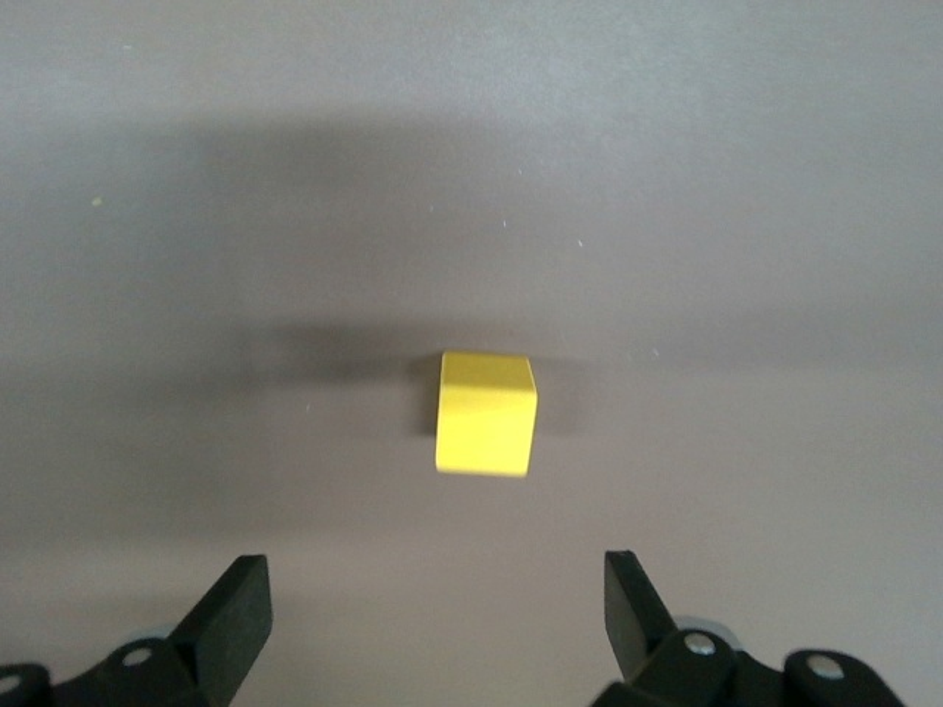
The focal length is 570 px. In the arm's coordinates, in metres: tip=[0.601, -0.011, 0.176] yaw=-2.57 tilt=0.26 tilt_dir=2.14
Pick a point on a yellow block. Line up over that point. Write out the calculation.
Yellow block: at (486, 389)
Going straight down, the gripper lands at: (452, 342)
Offset right in the picture ≈ 0.019 m
Offset up in the picture ≈ -0.010 m
Picture right, in the arm's axes = (cos(yaw), sin(yaw)) = (cos(-2.57), sin(-2.57)) = (-0.841, -0.541)
Picture up, in the arm's axes = (-sin(yaw), cos(yaw)) = (0.541, -0.841)
Move = offset right × picture right + offset up × picture up = 0.019 × (-0.841, -0.541) + (-0.010) × (0.541, -0.841) = (-0.021, -0.002) m
New position = tip + move = (0.601, -0.011) + (-0.021, -0.002) = (0.580, -0.013) m
Length of the move = √((-0.021)² + (-0.002)²) = 0.021 m
Already lined up (within 0.02 m)? 0.021 ≥ 0.02, so no
